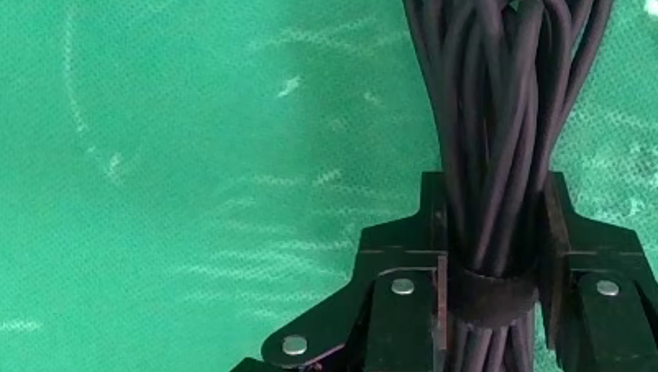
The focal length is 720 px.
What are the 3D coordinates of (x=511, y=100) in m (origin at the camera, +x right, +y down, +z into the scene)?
(0.035, -0.016, 0.133)

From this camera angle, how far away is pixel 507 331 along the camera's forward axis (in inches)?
5.84

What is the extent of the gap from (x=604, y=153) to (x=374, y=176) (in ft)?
0.173

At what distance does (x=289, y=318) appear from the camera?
180 mm

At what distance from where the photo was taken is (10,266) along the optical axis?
191mm

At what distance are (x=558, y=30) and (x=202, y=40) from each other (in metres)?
0.079

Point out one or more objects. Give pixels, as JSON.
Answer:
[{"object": "bundled black data cable", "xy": [512, 28]}]

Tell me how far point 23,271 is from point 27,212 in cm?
1.6

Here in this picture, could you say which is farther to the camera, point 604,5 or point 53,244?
point 53,244

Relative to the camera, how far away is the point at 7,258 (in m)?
0.191

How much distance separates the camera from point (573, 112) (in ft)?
0.500

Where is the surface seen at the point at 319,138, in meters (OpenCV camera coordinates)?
(-0.002, -0.011, 0.166)

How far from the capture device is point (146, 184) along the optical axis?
0.584 feet

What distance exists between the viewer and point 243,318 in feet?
0.598

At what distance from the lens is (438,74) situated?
142 millimetres
